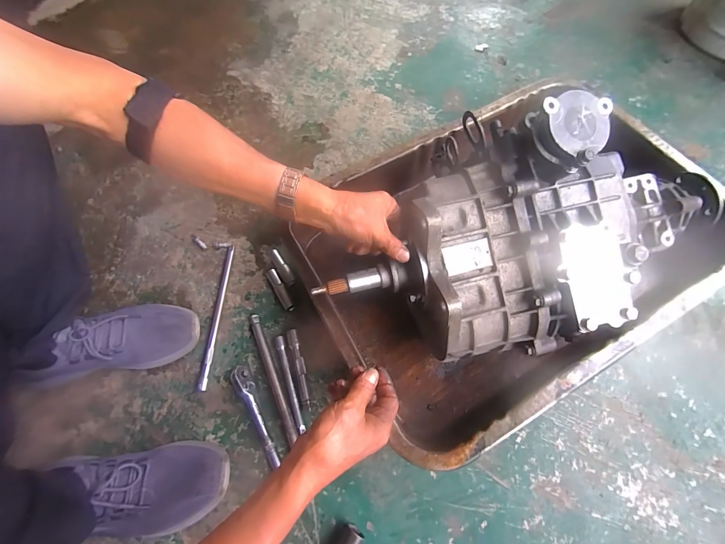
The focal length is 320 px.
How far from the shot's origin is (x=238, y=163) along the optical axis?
31.6 cm

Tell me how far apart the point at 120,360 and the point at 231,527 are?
33.8cm

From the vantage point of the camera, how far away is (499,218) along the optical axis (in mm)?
396

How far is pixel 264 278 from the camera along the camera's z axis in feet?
1.883

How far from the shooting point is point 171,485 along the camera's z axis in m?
0.406

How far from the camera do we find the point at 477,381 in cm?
48.4

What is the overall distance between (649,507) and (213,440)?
597 mm

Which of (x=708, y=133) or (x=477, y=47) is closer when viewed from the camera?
(x=708, y=133)

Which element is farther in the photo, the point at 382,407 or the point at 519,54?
the point at 519,54

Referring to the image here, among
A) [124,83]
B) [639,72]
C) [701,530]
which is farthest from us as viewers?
[639,72]

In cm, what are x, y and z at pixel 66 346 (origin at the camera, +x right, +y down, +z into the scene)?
(-40.1, 10.1, 43.4)

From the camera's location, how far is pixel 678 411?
46.2cm

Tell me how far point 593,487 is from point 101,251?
0.882 metres

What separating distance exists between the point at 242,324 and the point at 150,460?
21.1 centimetres

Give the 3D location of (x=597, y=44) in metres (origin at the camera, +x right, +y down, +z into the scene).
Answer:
(0.576, -0.559, 0.787)

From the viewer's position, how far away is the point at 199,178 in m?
0.321

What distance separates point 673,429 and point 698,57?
2.821ft

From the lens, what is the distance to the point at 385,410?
334mm

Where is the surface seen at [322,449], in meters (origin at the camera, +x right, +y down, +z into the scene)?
(-0.036, 0.160, 0.289)

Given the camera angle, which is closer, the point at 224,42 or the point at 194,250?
the point at 194,250

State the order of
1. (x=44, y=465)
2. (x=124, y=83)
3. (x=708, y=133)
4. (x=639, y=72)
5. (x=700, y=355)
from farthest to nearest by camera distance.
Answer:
(x=639, y=72) > (x=708, y=133) > (x=700, y=355) > (x=44, y=465) > (x=124, y=83)

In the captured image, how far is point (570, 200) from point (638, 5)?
859 mm

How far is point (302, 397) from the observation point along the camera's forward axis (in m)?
0.481
